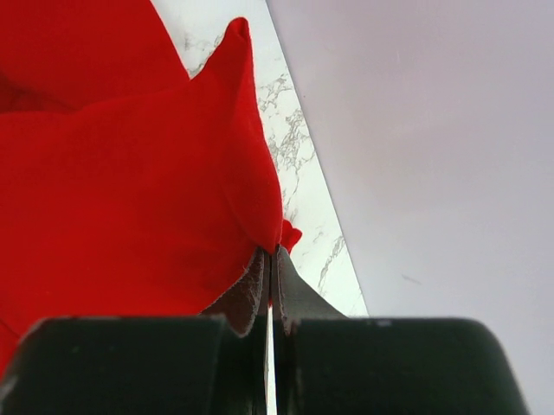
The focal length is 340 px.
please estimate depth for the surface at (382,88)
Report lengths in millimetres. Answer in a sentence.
Seen from the camera, the surface at (382,88) lies at a depth of 264 mm.
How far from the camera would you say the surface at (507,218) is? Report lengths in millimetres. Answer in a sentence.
The camera is separated from the surface at (507,218) by 262 mm.
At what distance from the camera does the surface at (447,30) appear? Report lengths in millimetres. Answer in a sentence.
From the viewpoint of this photo, the surface at (447,30) is 209 mm away.
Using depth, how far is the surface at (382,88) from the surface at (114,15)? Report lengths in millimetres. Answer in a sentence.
The surface at (382,88) and the surface at (114,15) sit about 191 mm from each other.
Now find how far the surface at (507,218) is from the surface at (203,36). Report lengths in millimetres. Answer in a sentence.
The distance separating the surface at (203,36) and the surface at (507,218) is roughly 270 mm.
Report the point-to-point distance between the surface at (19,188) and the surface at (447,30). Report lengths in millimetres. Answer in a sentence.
In the real scene, the surface at (19,188) and the surface at (447,30) are separated by 264 mm, point to point.
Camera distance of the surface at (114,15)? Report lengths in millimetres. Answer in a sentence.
Relative to the camera, the surface at (114,15) sits at a depth of 197 mm.
